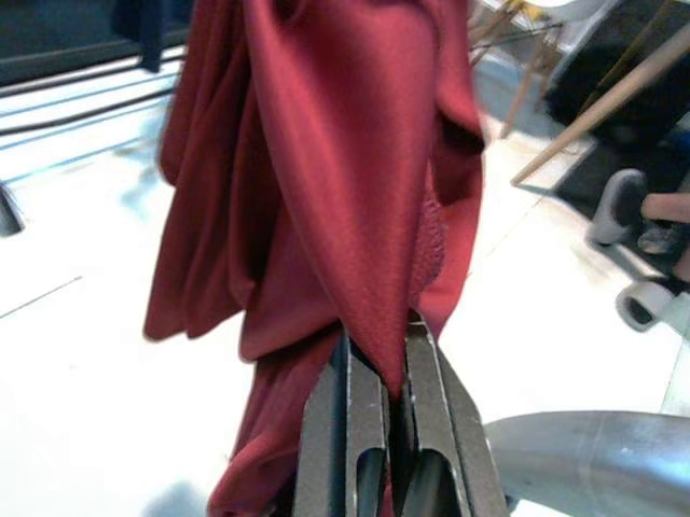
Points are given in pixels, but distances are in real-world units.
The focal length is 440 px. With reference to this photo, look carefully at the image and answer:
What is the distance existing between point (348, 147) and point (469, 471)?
6.6cm

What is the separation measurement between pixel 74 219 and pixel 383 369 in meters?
1.038

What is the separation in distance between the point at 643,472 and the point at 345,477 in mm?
370

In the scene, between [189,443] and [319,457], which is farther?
[189,443]

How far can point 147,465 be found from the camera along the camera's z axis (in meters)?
0.710

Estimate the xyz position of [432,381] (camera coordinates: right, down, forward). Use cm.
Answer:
(1.4, 2.2, 7.5)

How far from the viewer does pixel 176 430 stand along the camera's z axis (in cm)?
75.0

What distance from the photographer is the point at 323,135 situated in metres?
0.098

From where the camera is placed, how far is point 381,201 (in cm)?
8.7

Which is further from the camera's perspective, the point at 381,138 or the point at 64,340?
the point at 64,340

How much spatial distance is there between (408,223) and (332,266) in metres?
0.017

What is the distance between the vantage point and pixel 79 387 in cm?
75.1

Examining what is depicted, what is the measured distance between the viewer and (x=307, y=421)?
0.072 m

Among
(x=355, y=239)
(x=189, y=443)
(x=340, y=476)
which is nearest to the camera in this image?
(x=340, y=476)

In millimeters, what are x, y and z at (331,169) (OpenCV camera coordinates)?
(-4, -19, 93)

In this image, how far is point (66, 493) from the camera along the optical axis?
26.19 inches

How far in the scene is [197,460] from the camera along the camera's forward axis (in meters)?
0.732

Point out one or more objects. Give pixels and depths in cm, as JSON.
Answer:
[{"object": "hem", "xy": [345, 162], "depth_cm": 9.4}]
